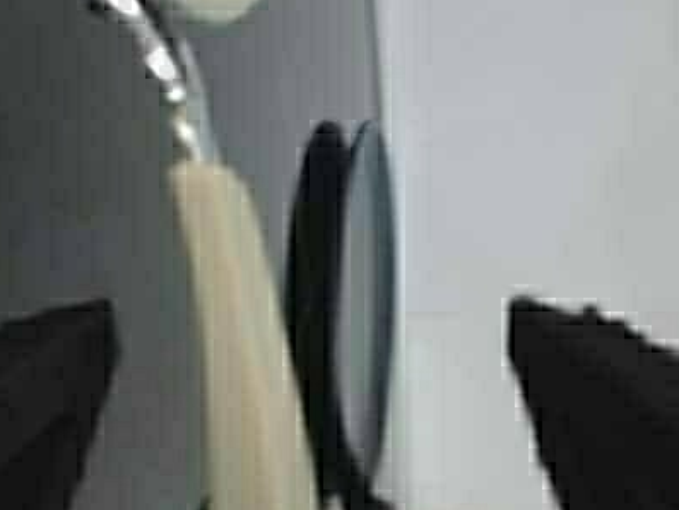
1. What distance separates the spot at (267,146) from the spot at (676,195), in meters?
about 0.424 metres
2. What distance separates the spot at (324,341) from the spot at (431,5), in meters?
about 0.307 metres
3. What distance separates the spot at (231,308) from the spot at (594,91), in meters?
about 0.614 metres
